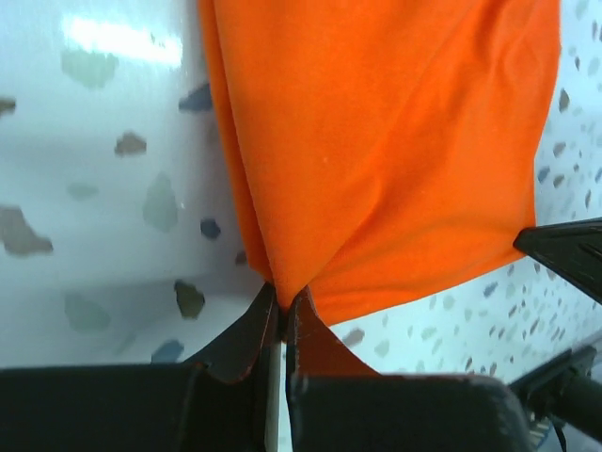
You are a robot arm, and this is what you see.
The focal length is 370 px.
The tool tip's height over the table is one inch.
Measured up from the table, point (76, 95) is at zero inches.
